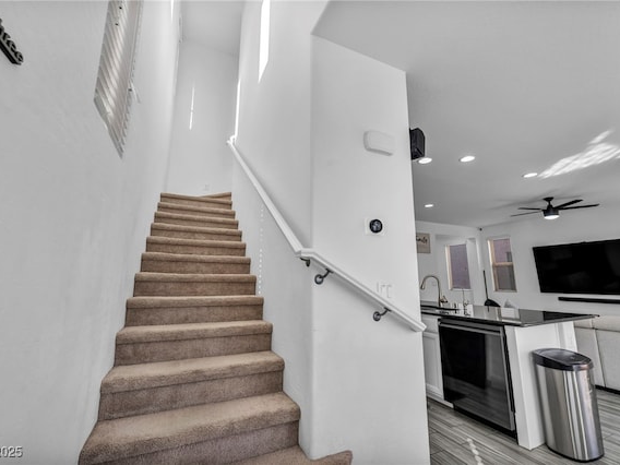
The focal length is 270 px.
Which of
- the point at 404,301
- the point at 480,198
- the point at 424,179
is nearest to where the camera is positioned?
the point at 404,301

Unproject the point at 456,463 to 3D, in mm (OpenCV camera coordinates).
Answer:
(1084, 1704, 2019)

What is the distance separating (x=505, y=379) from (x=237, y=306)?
7.99ft

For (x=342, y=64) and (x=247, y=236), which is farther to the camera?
(x=247, y=236)

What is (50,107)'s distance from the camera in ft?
2.70

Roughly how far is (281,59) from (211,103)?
385 centimetres

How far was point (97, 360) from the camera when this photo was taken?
1.33 metres

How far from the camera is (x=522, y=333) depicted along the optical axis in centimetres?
242

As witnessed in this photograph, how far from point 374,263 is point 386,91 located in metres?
1.16

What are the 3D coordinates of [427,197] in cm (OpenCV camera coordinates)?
(204, -62, 475)

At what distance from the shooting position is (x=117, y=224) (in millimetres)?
1582

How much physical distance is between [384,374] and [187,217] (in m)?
2.63

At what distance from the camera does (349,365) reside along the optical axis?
4.86 ft

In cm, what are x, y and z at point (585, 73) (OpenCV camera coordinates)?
(187, -108, 186)

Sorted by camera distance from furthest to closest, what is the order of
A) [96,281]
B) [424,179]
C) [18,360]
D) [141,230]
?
1. [424,179]
2. [141,230]
3. [96,281]
4. [18,360]

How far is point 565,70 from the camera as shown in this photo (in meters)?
1.84

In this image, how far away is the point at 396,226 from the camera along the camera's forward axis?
1.70m

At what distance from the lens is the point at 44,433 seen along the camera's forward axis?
866mm

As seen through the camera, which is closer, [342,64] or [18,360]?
[18,360]

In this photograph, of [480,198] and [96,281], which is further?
[480,198]

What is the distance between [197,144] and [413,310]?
502cm

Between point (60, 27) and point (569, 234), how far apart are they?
767 centimetres

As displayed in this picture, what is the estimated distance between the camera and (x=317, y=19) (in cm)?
155
